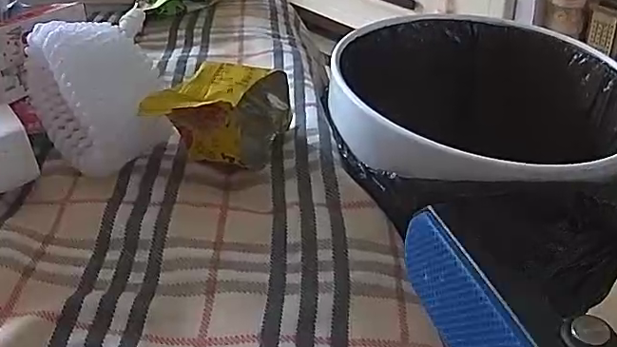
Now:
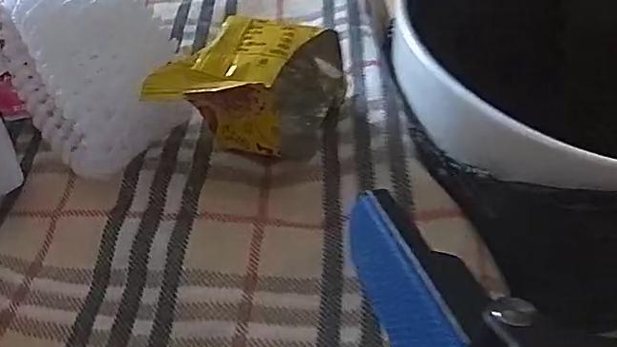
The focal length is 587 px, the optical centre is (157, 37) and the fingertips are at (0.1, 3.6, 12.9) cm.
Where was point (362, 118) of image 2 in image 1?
[302, 140]
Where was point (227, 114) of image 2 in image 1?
[200, 131]
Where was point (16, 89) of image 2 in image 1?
[34, 109]
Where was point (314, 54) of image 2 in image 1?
[267, 91]
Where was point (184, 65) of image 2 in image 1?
[171, 91]
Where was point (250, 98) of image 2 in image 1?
[218, 118]
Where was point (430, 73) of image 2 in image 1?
[356, 107]
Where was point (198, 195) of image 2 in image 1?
[176, 190]
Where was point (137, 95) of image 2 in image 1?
[135, 112]
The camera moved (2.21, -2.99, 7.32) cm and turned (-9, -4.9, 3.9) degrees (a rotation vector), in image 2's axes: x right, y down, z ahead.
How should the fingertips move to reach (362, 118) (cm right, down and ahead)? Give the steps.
Match in image 1: (302, 140)
Lens distortion: small
Corrected for the turn = (302, 140) rotated by (9, 4.9, -3.9) degrees = (358, 36)
Parallax in y = 36 − 118 = -82 px
Pixels from centre = 36 − 37 = -1 px
Depth = (focal length × move down − pixels from centre × move ahead) ÷ parallax = (587 × (-2.99) − (-1) × 7.32) ÷ (-82) = (-1755.13 − (-7.32)) ÷ (-82) = -1747.81 ÷ (-82) = 21.3 cm
Right of the camera ≈ 7.8 cm
Down from the camera ≈ 3.1 cm
Offset = (right, down, depth) − fingertips = (7.8, 3.1, 21.3) − (0.1, 3.6, 12.9) = (7.7, -0.5, 8.4) cm
Is that point where the fingertips would close? no
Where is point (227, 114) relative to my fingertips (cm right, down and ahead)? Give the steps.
Match in image 1: (200, 131)
Lens distortion: small
Corrected for the turn = (200, 131) rotated by (9, 4.9, -3.9) degrees = (253, 34)
Parallax in y = 34 − 114 = -80 px
Pixels from centre = 34 − 37 = -3 px
Depth = (focal length × move down − pixels from centre × move ahead) ÷ parallax = (587 × (-2.99) − (-3) × 7.32) ÷ (-80) = (-1755.13 − (-21.96)) ÷ (-80) = -1733.17 ÷ (-80) = 21.7 cm
Right of the camera = (x − centre x) × depth ÷ focal length = (227 − 157) × 21.7 ÷ 587 = 2.6 cm
Down from the camera = (y − centre y) × depth ÷ focal length = (114 − 37) × 21.7 ÷ 587 = 2.8 cm
Offset = (right, down, depth) − fingertips = (2.6, 2.8, 21.7) − (0.1, 3.6, 12.9) = (2.5, -0.8, 8.8) cm
Is that point where the fingertips would close? no
